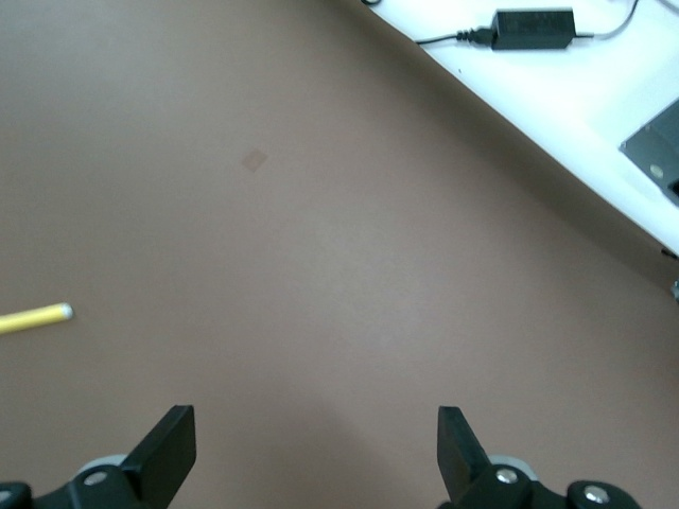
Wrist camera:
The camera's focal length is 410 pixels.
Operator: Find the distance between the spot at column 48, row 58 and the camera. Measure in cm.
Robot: About 59.7 cm from the camera.
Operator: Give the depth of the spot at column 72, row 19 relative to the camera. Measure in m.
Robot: 0.611 m from the camera.
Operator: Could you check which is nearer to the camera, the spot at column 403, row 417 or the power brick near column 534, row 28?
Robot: The nearer one is the spot at column 403, row 417.
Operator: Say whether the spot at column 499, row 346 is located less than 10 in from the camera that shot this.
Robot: No.
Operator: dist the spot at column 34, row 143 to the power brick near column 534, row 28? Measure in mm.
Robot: About 705 mm.
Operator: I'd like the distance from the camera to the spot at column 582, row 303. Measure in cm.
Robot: I'd say 48.3 cm.
